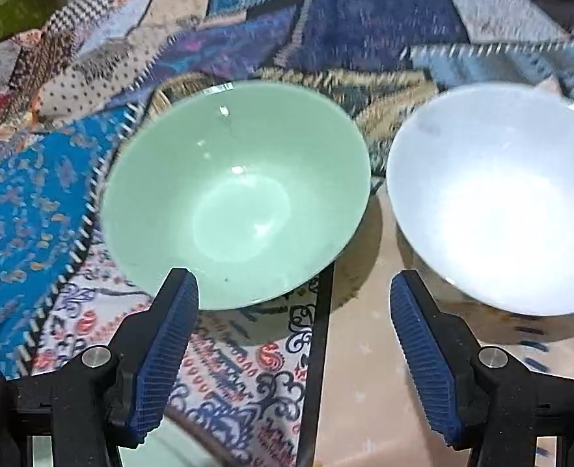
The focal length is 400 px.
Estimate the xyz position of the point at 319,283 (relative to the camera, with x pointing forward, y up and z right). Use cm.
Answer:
(20.6, -2.6, 1.6)

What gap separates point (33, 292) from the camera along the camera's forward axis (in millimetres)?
249

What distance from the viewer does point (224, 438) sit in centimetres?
16.3

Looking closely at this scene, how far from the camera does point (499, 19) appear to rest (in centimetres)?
35.9

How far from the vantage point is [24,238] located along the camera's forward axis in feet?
0.928

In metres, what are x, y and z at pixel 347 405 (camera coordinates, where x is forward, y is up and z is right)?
(0.166, -0.077, 0.026)

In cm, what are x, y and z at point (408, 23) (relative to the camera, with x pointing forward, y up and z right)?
(36.8, 21.8, 12.9)

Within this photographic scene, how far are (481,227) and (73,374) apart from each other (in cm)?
20.5

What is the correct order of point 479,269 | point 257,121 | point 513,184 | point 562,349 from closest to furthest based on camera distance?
1. point 562,349
2. point 479,269
3. point 513,184
4. point 257,121

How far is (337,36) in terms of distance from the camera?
37.5cm

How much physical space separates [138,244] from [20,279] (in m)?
0.139

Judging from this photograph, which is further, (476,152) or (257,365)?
(476,152)

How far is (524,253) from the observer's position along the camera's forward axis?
19.0 centimetres

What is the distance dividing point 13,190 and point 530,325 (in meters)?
0.412

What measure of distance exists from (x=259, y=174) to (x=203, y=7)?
49.4 centimetres

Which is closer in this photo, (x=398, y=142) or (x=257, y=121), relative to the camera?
(x=398, y=142)

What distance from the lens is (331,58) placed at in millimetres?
363

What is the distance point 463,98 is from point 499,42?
0.675 feet

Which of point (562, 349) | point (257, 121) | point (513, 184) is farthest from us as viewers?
point (257, 121)

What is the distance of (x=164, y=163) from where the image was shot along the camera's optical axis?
0.781 ft

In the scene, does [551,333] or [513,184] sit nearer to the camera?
[551,333]

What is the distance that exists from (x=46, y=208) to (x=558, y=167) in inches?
14.77

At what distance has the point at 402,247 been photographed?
0.688 ft
